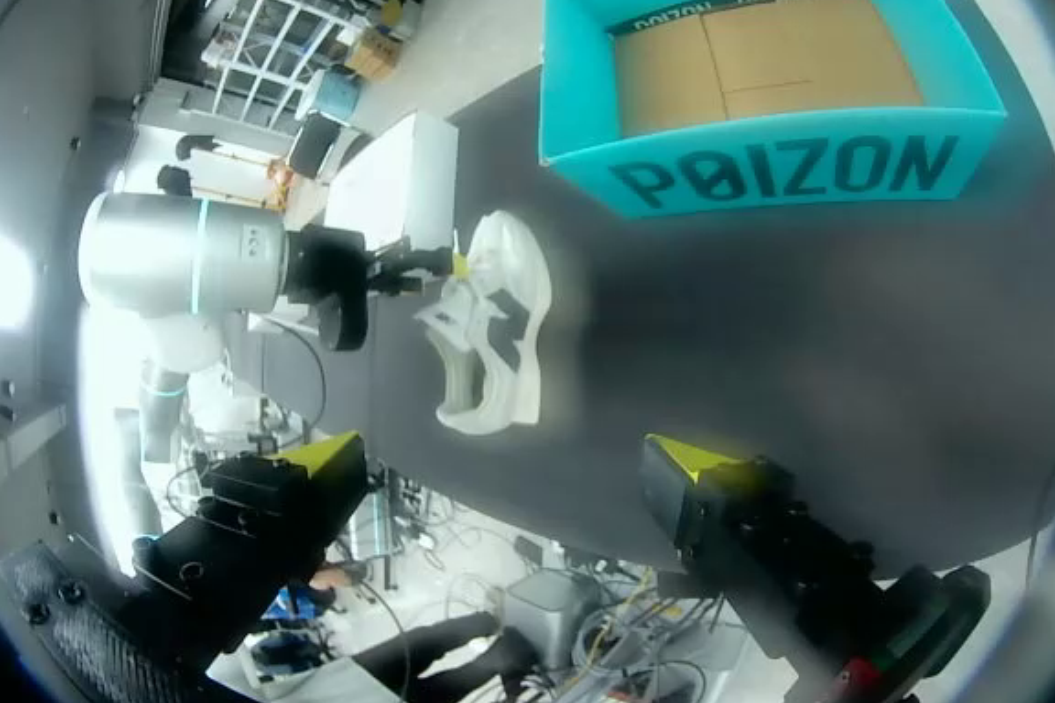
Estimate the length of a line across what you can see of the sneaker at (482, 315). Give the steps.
True span ≈ 27.8 cm
Edges: (471, 432), (493, 214)
Apparent span = √((493 - 471)² + (432 - 214)²) = 219 px
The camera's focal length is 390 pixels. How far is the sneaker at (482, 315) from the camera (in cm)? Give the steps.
Depth = focal length · true span / apparent span = 390 · 27.8 / 219 = 49.5 cm
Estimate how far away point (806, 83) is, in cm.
27.2
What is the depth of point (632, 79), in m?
0.425
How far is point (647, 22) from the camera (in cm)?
40.0
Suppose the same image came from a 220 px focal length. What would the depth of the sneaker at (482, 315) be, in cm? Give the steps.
Depth = focal length · true span / apparent span = 220 · 27.8 / 219 = 27.9 cm
